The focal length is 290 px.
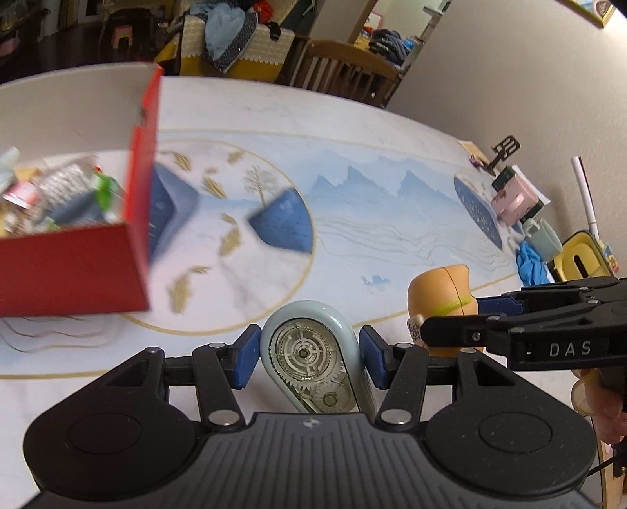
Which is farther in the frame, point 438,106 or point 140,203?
point 438,106

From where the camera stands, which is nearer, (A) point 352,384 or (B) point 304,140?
(A) point 352,384

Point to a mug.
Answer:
[547,239]

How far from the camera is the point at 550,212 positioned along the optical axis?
644 millimetres

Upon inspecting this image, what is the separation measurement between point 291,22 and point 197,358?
83.61 inches

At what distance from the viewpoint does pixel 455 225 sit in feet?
1.454

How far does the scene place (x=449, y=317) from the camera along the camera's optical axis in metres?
0.143

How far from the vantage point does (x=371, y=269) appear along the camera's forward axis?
313mm

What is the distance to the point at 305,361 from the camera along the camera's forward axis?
13.4 centimetres

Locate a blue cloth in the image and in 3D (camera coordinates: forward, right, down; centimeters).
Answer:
[529,262], at (44.3, 41.5, 0.3)

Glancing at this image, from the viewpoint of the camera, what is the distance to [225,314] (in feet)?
0.745

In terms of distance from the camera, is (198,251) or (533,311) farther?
(198,251)

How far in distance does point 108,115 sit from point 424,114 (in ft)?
3.625

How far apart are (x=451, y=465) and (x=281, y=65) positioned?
208.8 centimetres

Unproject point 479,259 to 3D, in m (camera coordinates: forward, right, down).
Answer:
(0.417, 0.271, -0.002)

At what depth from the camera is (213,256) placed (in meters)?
0.252

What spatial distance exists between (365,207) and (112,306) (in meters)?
0.309

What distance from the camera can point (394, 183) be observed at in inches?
17.16

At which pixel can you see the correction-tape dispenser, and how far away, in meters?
[314,356], 0.134 meters

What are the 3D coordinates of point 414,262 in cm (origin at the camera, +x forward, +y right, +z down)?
(34.7, 12.8, 0.2)
